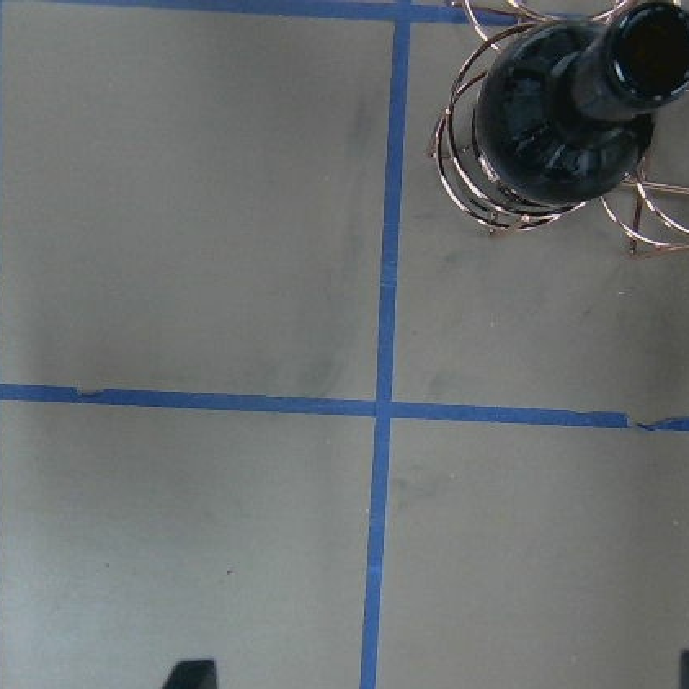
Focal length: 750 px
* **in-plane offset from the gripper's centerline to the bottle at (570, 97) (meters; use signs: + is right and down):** [0.050, -0.150]
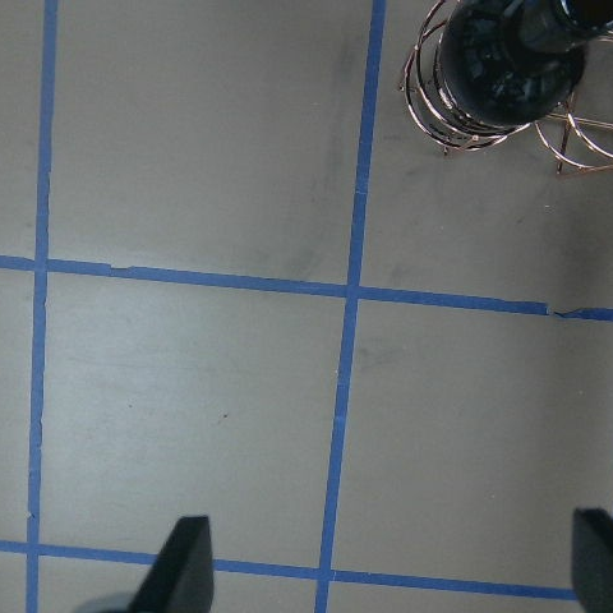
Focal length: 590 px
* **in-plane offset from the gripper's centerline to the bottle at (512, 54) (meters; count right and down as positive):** [0.063, -0.161]
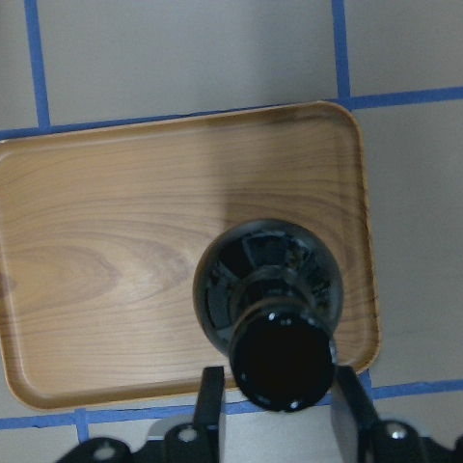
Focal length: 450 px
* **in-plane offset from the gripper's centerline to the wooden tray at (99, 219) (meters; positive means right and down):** [-0.129, -0.047]
